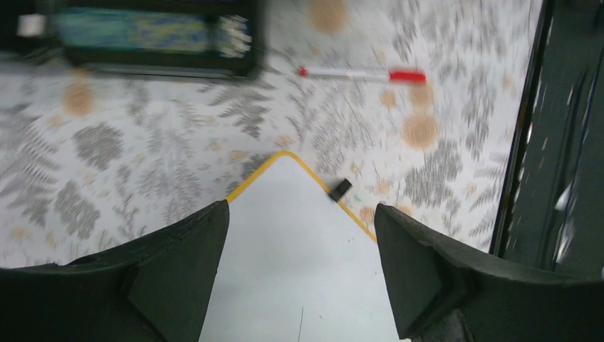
Given that the marker at (395, 75) won't move, must the whiteboard at (298, 291) go left or right to reach it? Right
If the whiteboard at (298, 291) were slid to the marker at (395, 75), which way would it move in the image, down or up? Up
